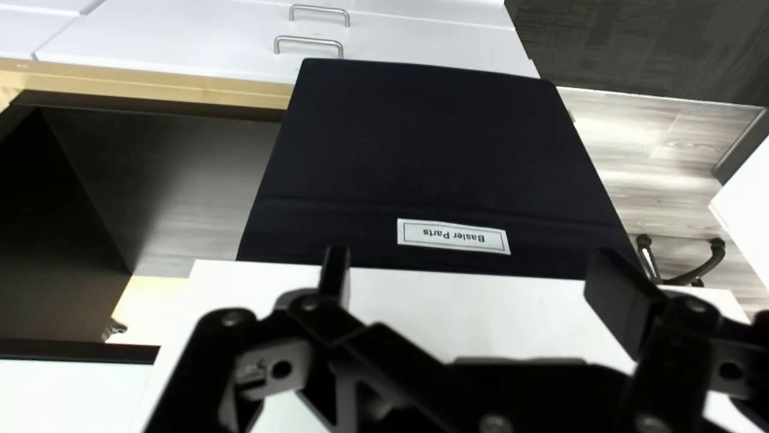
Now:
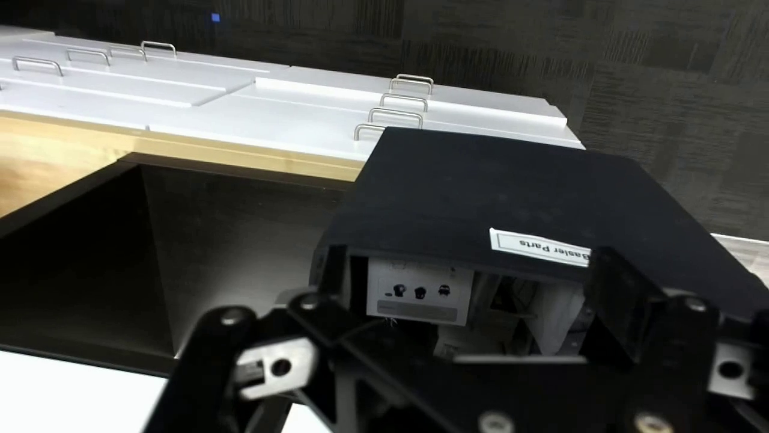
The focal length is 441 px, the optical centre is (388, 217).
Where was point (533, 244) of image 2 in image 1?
[435, 232]
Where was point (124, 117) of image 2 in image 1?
[1, 42]
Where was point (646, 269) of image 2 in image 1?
[532, 240]
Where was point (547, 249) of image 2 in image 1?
[447, 235]
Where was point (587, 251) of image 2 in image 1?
[485, 232]
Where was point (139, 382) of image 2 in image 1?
[99, 372]
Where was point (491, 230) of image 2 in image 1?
[399, 219]
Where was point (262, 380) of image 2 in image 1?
on the gripper
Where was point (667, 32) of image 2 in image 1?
out of view
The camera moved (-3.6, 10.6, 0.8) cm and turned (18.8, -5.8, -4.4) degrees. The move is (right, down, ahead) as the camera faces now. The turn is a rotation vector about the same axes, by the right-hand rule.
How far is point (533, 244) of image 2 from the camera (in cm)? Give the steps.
Match in image 1: (435, 232)
Lens distortion: small
Without the rotation = (435, 232) rotated by (-18.8, 5.8, 4.4) degrees = (479, 391)
Shift in y = 391 - 244 = 147 px
Pixels from centre = 391 - 217 = 174 px
Depth = (focal length * move down - pixels from centre * move ahead) / shift = (441 * 10.6 - 174 * 0.8) / 147 = (4674.6 - 139.2) / 147 = 4535.4 / 147 = 30.9 cm
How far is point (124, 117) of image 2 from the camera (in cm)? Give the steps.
Match in image 1: (1, 42)
Lens distortion: small
Without the rotation = (1, 42) rotated by (-18.8, 5.8, 4.4) degrees = (105, 179)
Shift in y = 179 - 117 = 62 px
Pixels from centre = 179 - 217 = -38 px
Depth = (focal length * move down - pixels from centre * move ahead) / shift = (441 * 10.6 - (-38) * 0.8) / 62 = (4674.6 - (-30.4)) / 62 = 4705 / 62 = 75.9 cm
